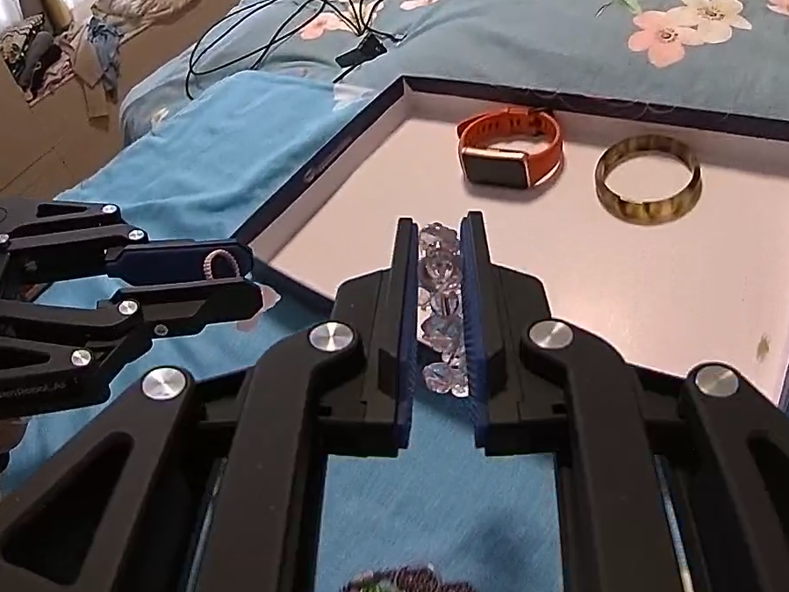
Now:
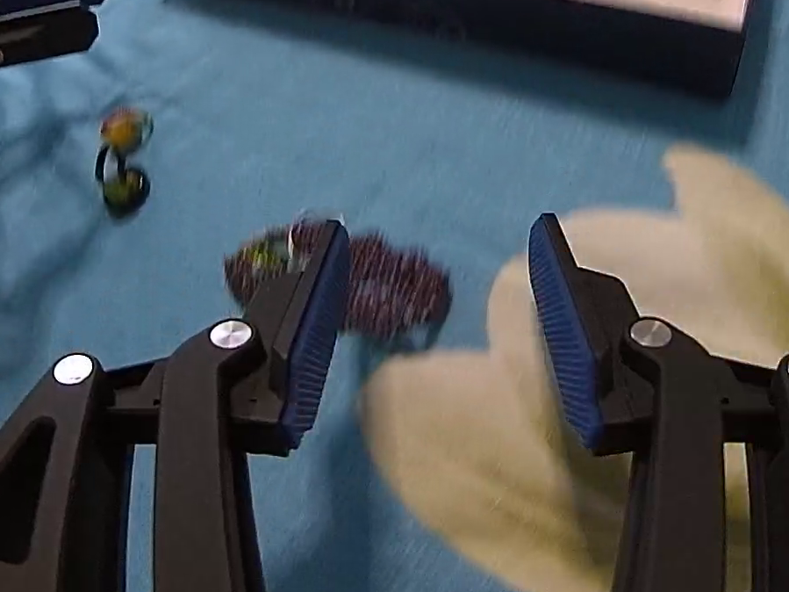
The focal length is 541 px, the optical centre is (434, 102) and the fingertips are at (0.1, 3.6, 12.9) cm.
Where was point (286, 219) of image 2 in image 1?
[391, 565]
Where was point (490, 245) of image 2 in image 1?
out of view
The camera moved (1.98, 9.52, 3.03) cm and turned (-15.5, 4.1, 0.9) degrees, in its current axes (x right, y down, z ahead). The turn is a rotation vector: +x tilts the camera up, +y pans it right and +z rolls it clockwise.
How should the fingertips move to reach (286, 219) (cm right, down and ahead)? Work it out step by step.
Match in image 1: (391, 565)
Lens distortion: too large to triangulate
Depth ≈ 16.5 cm
Right of the camera ≈ -4.7 cm
Down from the camera ≈ 3.7 cm
Offset = (right, down, depth) - fingertips = (-4.7, 3.7, 16.5) - (0.1, 3.6, 12.9) = (-4.8, 0.1, 3.6) cm
If I closed now, would that point be between the fingertips? no
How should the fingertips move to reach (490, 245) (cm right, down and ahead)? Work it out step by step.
Match in image 1: out of view, so can't triangulate
Depth ≈ 14.4 cm
Right of the camera = (x - centre x) · depth / focal length = (490 - 434) · 14.4 / 541 = 1.5 cm
Down from the camera = (y - centre y) · depth / focal length = (245 - 102) · 14.4 / 541 = 3.8 cm
Offset = (right, down, depth) - fingertips = (1.5, 3.8, 14.4) - (0.1, 3.6, 12.9) = (1.4, 0.2, 1.5) cm
If I closed now, would that point be between the fingertips? maybe
